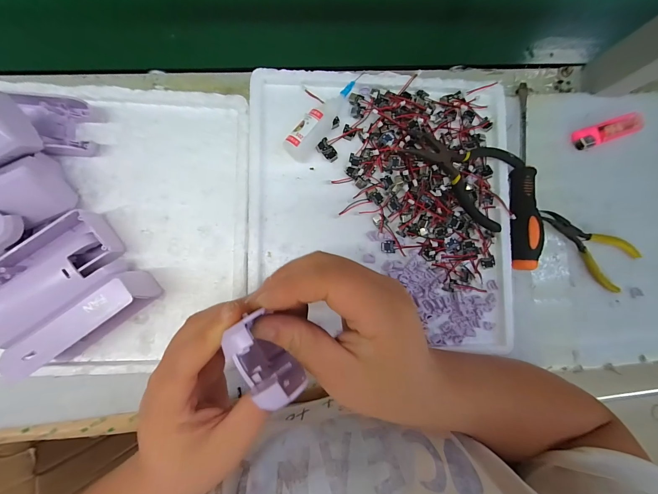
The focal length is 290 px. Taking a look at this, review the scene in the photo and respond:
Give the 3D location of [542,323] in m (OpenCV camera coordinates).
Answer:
(0.231, 0.083, 0.310)

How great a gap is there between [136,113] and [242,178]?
0.116 m

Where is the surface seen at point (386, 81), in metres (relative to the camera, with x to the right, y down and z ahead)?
(0.056, -0.162, 0.281)

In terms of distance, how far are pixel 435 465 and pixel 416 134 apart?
0.257 metres

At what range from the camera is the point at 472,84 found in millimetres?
289

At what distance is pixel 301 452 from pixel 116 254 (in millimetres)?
224

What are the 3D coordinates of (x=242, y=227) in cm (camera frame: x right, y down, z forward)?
(-7.9, -1.7, 26.2)

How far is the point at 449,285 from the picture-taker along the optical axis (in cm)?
28.0

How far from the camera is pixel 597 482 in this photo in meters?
0.185

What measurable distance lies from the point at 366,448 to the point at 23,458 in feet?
1.550

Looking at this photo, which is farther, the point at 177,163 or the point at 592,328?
the point at 592,328

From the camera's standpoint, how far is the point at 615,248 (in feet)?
1.094

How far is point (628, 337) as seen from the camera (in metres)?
0.309

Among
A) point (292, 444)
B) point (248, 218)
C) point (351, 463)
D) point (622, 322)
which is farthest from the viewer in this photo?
point (622, 322)

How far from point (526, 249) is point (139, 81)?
0.415 metres

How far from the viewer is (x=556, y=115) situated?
12.66 inches

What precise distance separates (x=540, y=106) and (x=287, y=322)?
373 mm

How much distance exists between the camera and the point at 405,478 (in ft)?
0.528

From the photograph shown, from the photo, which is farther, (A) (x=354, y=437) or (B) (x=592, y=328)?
(B) (x=592, y=328)

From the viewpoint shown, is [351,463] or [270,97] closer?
[351,463]

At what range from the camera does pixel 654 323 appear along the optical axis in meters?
0.307

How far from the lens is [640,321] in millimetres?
307

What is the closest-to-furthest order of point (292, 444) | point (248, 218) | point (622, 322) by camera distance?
1. point (292, 444)
2. point (248, 218)
3. point (622, 322)
